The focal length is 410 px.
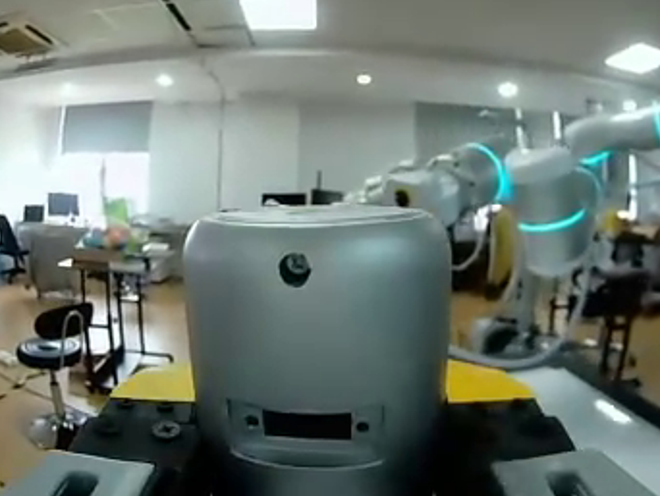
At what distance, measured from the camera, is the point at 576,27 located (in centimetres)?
274.5

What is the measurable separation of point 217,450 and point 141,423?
17mm

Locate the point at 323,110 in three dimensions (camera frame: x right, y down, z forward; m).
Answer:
(-0.081, -1.637, 4.710)

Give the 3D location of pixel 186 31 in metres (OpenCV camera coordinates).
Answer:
(-1.342, -1.949, 3.212)

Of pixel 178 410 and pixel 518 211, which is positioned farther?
pixel 518 211

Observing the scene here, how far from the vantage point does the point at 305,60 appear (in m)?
3.802

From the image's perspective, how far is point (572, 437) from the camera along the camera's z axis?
43.8cm

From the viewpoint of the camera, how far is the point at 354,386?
6.8 centimetres

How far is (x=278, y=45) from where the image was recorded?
359.3 cm

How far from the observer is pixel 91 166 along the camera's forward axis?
173.42 inches

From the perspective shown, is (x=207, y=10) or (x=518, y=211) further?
(x=207, y=10)

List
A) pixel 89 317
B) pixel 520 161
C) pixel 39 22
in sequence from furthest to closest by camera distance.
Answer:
1. pixel 39 22
2. pixel 89 317
3. pixel 520 161

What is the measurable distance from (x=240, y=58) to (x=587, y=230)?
3895 millimetres

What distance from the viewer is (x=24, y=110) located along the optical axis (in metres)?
4.056

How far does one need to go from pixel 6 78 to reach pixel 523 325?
555.4 centimetres

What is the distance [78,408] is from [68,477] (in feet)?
7.330

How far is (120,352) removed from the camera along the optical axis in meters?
2.404

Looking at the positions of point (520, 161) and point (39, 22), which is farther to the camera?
point (39, 22)

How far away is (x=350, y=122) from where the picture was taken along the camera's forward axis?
186.50 inches

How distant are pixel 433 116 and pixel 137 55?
3.518m

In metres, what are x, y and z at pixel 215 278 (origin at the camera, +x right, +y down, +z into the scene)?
(-0.020, 0.006, 0.070)

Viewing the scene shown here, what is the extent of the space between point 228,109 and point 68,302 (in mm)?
2895

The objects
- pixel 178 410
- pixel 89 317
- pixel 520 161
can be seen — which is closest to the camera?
pixel 178 410
